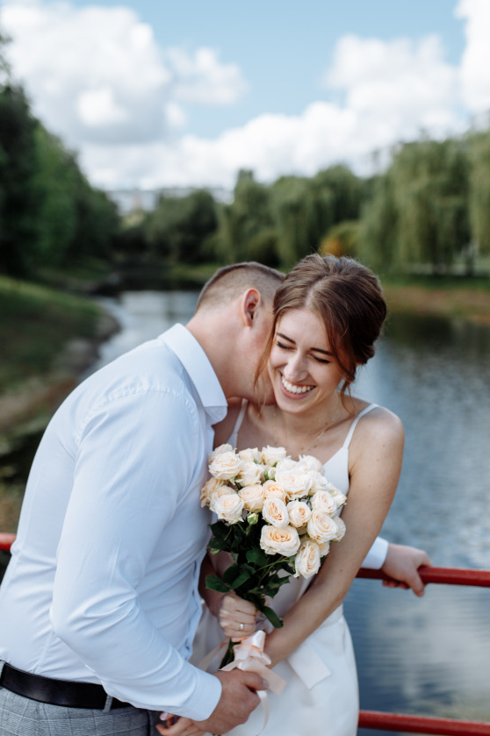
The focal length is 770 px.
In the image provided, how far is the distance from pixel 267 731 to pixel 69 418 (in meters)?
0.92

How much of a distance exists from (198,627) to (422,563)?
607 mm

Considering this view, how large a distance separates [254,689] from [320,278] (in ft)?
3.17

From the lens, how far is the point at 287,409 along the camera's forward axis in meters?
1.92

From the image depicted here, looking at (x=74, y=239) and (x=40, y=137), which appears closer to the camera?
(x=40, y=137)

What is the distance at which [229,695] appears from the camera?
5.34ft

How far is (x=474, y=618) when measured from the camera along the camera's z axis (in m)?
7.51

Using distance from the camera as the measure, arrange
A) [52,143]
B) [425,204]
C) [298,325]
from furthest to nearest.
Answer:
[52,143] > [425,204] > [298,325]

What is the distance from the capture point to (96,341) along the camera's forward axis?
990 inches

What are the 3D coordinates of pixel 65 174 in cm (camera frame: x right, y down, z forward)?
(-1074, -1158, 4667)

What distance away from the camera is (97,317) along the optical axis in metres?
31.2

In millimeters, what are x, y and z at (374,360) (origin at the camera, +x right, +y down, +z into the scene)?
(3318, -175, 19732)

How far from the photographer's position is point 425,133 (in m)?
32.8

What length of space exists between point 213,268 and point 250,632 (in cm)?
6879

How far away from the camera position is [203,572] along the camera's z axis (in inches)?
78.1

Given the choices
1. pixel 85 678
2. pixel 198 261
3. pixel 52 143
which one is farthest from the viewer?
pixel 198 261

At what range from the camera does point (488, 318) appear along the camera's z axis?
2805cm

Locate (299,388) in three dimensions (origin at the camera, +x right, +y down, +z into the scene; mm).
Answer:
(135, 50, 1888)

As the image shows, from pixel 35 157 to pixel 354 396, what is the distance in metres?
26.1

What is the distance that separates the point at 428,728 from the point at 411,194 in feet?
101

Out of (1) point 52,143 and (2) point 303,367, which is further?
(1) point 52,143

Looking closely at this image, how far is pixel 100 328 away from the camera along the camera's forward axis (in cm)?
2823
